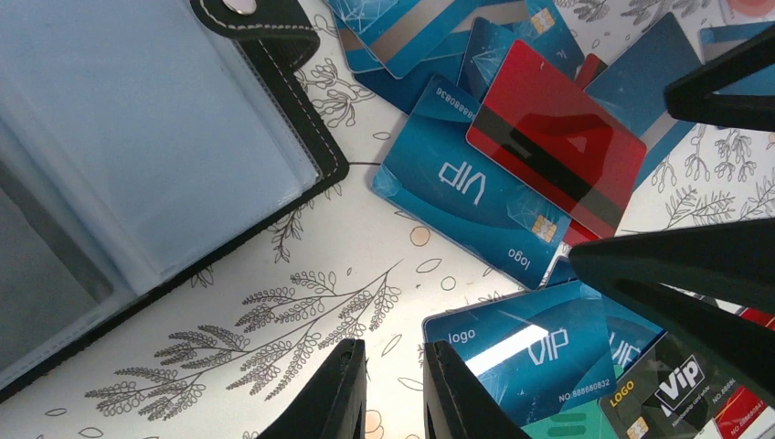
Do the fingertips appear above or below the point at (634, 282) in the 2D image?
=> below
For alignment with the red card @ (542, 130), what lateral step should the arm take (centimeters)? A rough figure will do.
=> right 6
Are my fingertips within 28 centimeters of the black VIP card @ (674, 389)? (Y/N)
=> Y
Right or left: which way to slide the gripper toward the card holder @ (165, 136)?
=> left
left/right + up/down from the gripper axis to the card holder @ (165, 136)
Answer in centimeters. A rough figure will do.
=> left 7, up 4
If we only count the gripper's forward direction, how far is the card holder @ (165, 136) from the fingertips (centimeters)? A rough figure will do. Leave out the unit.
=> 5
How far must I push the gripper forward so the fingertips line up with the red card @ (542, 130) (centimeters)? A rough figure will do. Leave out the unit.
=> 10
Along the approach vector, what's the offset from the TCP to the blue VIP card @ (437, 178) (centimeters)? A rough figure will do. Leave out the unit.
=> 8
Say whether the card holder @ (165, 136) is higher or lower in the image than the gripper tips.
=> higher
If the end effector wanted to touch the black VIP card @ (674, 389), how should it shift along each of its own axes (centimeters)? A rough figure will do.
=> right 14, down 8, forward 7
